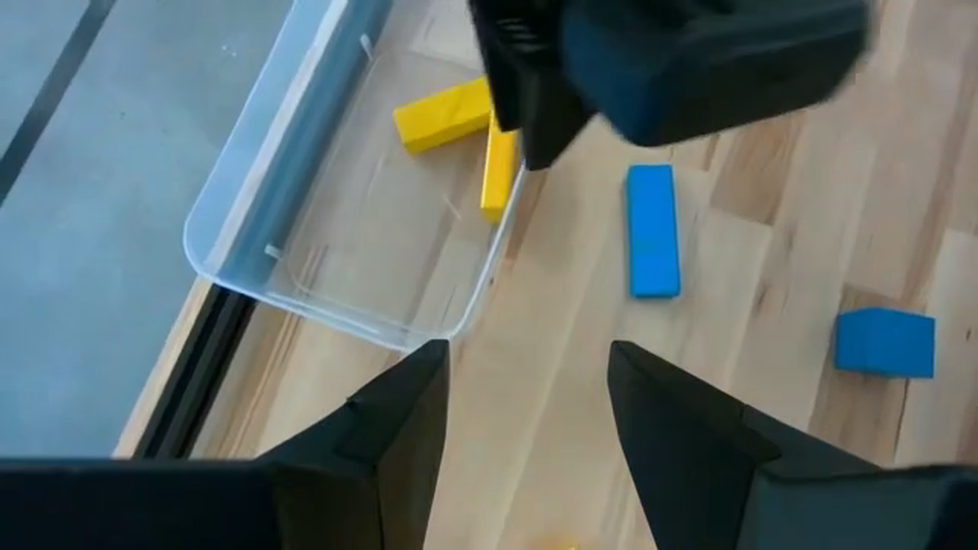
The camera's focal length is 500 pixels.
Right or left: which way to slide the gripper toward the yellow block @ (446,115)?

left

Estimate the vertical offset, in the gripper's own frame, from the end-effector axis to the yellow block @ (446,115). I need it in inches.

up by 1.8 inches

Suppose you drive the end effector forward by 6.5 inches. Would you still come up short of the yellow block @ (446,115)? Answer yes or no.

yes

